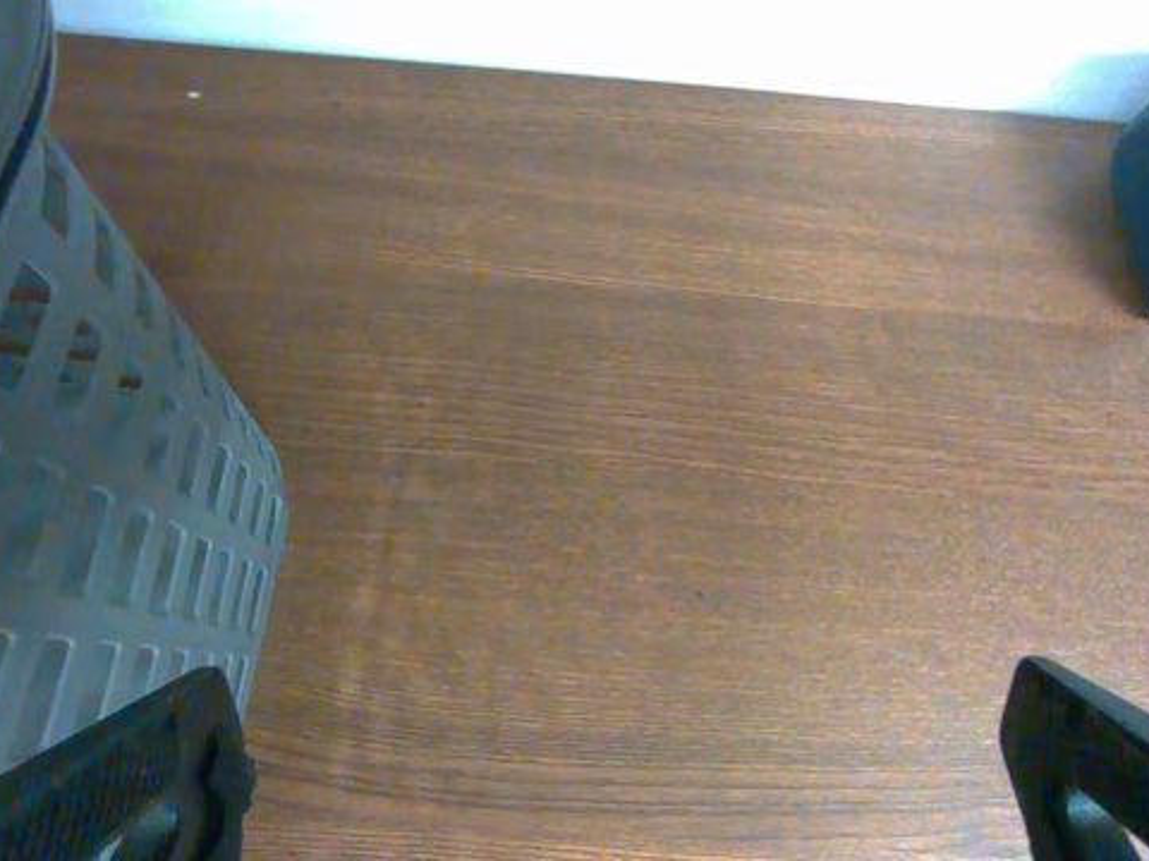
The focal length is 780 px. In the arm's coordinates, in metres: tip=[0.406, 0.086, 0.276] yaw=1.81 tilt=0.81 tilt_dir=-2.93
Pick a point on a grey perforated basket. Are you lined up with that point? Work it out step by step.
Grey perforated basket: pixel (75, 515)
Where the gripper would land if lowered straight down: (604, 718)
Gap right in the image ≈ -0.136 m
Gap up in the image ≈ 0.045 m
Image right, in the arm's axes = (cos(yaw), sin(yaw)) = (cos(1.81), sin(1.81)) = (-0.237, 0.972)
Image up, in the arm's axes = (-sin(yaw), cos(yaw)) = (-0.972, -0.237)
Move = gap right × image right + gap up × image up = -0.136 × (-0.237, 0.972) + 0.045 × (-0.972, -0.237) = (-0.012, -0.143) m
Target = tip + move = (0.406, 0.086) + (-0.012, -0.143) = (0.394, -0.057) m
Length of the move = √((-0.012)² + (-0.143)²) = 0.144 m
Lined up (within 0.02 m)? 0.144 ≥ 0.02, so no
